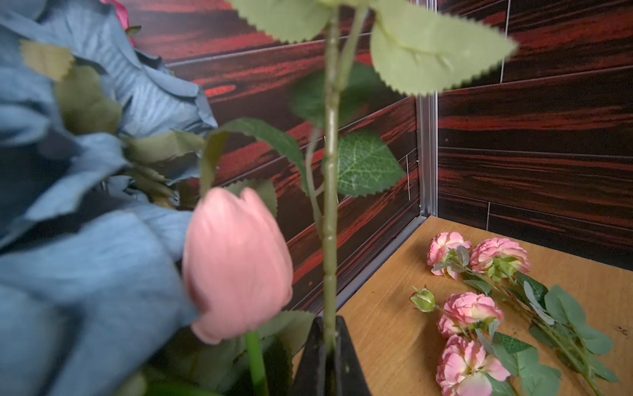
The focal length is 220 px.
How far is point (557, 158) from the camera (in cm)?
36.4
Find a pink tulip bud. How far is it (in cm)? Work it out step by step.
Location: (236, 264)
Endpoints: (225, 189), (247, 331)
Size in the image = √((247 - 225)² + (331 - 189)²) = 144 px
True size ≈ 4.0 cm
Depth = focal length × true size / size in the image = 220 × 4.0 / 144 = 6.1 cm
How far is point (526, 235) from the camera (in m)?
0.445
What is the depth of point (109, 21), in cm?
8.2
